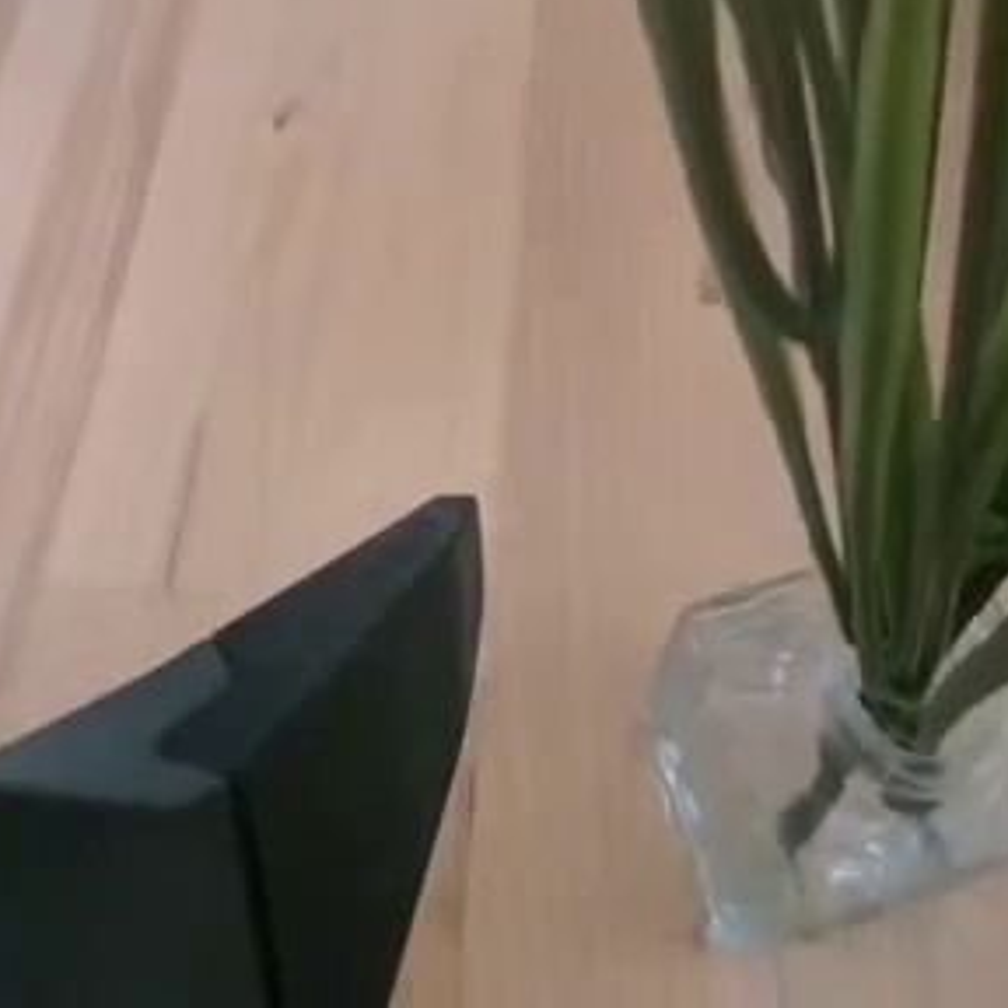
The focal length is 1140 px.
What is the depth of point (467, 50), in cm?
32.0
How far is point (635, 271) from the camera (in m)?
0.292
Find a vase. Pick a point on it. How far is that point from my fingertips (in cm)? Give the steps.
Where the fingertips would meet: pixel (745, 570), depth ≈ 10.9 cm
Vase: pixel (834, 820), depth ≈ 21.9 cm
Ahead = object depth − fingertip depth = 21.9 − 10.9 = 11.0 cm
Right of the fingertips ≈ 2.8 cm
Down from the fingertips ≈ 6.7 cm
Straight-line distance = √(ahead² + right² + down²) = √(11.0² + 2.8² + 6.7²) = 13.2 cm
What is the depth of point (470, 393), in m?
0.269
